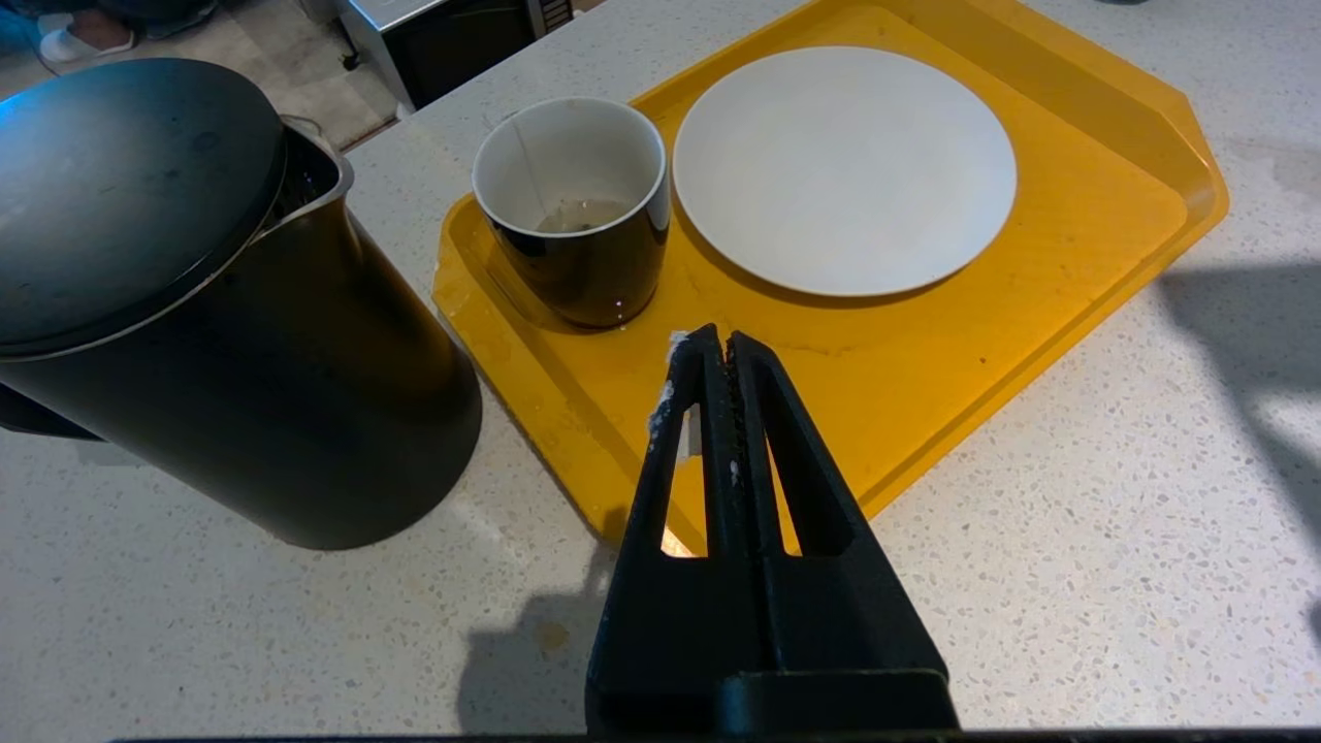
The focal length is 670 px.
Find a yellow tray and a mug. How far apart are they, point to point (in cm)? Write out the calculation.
Yellow tray: at (905, 364), depth ≈ 35.4 cm
Mug: at (571, 166), depth ≈ 34.4 cm
Difference across the image ≈ 20.3 cm
Depth difference = 35.4 − 34.4 = 1.0 cm
Straight-line distance = √(difference across the image² + depth difference²) = √(20.3² + 1.0²) = 20.3 cm
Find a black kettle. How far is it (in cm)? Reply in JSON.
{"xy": [222, 338], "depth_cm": 20.0}
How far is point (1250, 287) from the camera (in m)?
0.366
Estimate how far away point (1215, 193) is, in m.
0.380
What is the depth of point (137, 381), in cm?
19.5
